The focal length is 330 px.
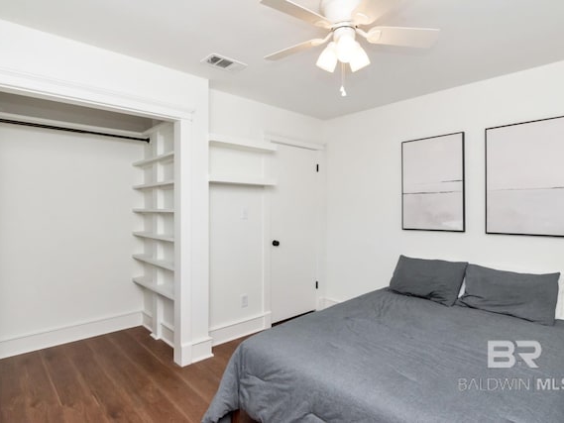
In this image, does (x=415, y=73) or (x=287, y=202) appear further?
(x=287, y=202)

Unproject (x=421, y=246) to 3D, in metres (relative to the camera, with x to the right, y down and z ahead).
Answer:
(1.41, 0.35, 3.25)

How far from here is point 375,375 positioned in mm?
1559

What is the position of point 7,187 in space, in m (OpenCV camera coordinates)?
(-2.45, -0.21, 3.04)

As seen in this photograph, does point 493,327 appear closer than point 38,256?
Yes

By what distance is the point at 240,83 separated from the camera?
118 inches

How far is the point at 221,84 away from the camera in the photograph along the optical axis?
3.05 m

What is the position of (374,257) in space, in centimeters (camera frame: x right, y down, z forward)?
(104, 51, 365)

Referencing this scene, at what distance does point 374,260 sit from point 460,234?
97cm

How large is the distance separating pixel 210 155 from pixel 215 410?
216 cm

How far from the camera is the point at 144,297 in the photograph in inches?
150

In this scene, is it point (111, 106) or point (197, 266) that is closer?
point (111, 106)

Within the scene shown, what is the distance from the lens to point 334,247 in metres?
4.08

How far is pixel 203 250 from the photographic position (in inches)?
116

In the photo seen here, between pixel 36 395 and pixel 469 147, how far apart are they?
3.97m

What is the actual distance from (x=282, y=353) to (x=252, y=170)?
2.14 metres

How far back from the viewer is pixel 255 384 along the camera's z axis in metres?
1.85

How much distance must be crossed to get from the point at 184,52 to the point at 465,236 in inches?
111

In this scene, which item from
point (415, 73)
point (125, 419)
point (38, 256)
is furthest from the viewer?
point (38, 256)

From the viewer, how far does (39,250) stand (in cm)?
321

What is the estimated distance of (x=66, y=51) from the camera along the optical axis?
2.26m

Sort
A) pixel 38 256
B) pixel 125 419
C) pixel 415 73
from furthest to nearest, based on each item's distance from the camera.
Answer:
1. pixel 38 256
2. pixel 415 73
3. pixel 125 419

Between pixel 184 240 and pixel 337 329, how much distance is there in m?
1.48
